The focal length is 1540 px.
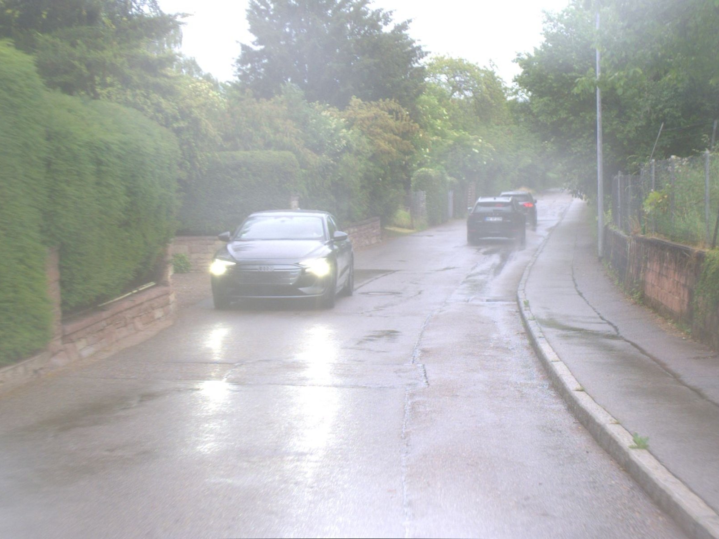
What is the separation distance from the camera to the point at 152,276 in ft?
64.7

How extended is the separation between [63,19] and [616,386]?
15.0m

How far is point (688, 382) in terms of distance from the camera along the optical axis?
13304 millimetres

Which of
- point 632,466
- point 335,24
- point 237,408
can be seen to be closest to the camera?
point 632,466

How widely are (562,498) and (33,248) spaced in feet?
20.5

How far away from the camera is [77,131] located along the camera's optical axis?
14.5 meters

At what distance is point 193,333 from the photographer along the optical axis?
1904cm

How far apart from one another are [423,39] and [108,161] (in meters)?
33.0

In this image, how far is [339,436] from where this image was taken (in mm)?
11015

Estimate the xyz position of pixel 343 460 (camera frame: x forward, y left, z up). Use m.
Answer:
(10.05, 0.11, -1.24)

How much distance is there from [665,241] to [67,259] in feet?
31.3

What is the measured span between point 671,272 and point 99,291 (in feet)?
27.0

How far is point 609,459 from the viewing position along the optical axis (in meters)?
10.3

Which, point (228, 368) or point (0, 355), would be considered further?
point (228, 368)

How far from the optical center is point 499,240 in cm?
4769

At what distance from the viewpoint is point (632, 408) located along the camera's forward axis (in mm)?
11587

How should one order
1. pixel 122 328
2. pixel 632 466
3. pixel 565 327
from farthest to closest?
pixel 565 327
pixel 122 328
pixel 632 466

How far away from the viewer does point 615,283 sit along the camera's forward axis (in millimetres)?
26499

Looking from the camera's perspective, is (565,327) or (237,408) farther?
(565,327)

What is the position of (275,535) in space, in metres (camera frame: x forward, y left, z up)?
(7.66, 0.42, -1.32)

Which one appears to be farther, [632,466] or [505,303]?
[505,303]

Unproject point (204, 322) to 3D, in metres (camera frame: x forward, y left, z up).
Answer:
(20.60, 2.08, -0.71)

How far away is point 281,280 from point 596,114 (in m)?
17.2
